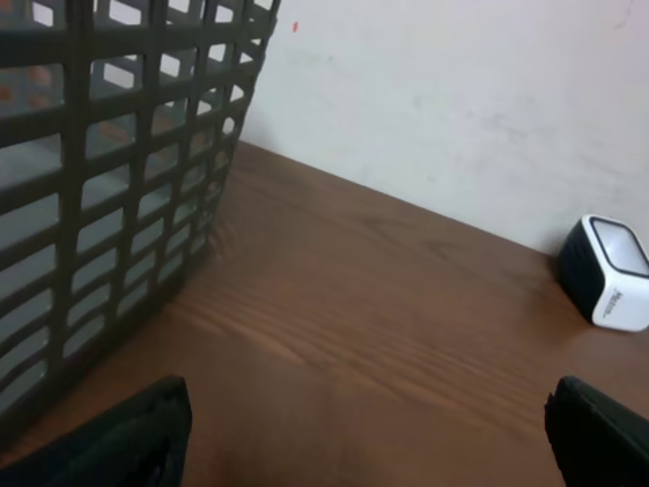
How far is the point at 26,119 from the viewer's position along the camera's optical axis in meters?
0.135

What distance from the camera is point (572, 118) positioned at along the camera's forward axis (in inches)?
20.32

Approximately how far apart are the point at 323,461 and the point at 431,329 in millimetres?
171

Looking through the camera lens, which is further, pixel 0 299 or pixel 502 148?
pixel 502 148

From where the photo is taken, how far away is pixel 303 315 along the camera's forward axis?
365 millimetres

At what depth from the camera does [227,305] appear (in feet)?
1.161

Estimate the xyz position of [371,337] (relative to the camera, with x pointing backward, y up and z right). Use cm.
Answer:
(-36.4, -7.8, 3.9)

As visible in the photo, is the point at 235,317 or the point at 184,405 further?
the point at 235,317

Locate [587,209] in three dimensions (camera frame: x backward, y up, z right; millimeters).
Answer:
(-564, 47, 358)

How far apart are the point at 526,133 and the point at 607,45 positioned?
0.128 m

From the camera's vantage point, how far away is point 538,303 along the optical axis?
1.582 feet

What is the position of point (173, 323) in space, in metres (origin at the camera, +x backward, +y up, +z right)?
(-0.325, -0.058, -0.107)

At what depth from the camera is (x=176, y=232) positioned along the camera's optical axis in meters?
0.277

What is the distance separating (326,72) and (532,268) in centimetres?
36.9

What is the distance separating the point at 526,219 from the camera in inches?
23.34

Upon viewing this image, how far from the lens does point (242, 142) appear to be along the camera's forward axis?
0.630m

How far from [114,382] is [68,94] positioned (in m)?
0.189

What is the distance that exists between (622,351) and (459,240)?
22.4 cm

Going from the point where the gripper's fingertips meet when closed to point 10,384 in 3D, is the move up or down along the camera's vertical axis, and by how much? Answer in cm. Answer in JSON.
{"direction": "down", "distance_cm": 2.5}

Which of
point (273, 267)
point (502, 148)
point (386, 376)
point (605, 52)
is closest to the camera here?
point (386, 376)

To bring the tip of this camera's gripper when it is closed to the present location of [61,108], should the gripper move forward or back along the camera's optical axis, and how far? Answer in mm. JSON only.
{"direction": "forward", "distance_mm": 50}

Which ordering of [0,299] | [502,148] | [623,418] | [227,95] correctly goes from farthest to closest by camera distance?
1. [502,148]
2. [227,95]
3. [0,299]
4. [623,418]

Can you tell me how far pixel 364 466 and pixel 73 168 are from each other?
0.734ft

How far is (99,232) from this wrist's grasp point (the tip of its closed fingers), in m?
0.150

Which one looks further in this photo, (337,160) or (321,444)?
(337,160)

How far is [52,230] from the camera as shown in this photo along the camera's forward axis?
168mm

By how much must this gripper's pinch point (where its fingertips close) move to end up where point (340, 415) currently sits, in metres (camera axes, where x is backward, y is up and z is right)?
(-0.198, -0.081, 0.002)
